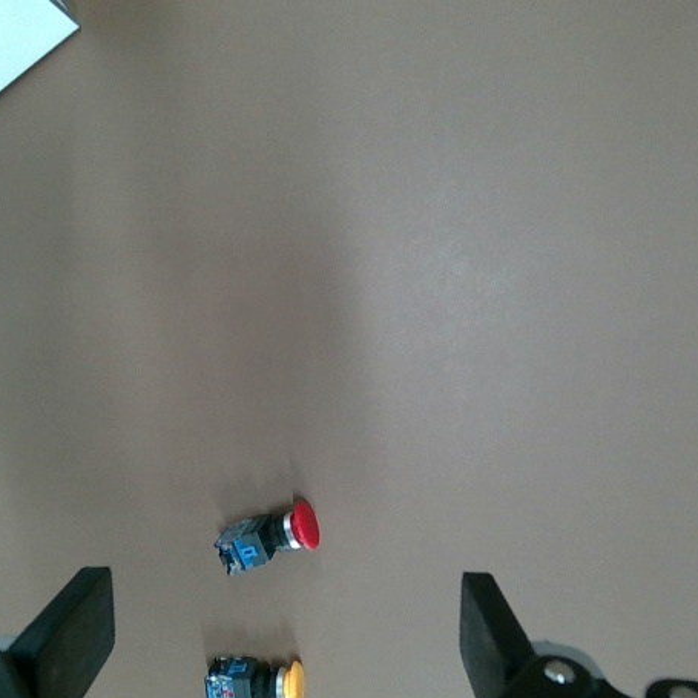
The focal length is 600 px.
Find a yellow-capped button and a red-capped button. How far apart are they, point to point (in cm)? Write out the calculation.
Yellow-capped button: pixel (253, 688), depth ≈ 50.0 cm
Red-capped button: pixel (276, 536), depth ≈ 47.0 cm
Gap in the image plane ≈ 14.0 cm
Depth gap = 50.0 − 47.0 = 3.0 cm
Total distance = √(gap in the image plane² + depth gap²) = √(14.0² + 3.0²) = 14.3 cm
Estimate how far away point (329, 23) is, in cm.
43.3
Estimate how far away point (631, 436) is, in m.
0.47
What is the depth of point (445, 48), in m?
0.43
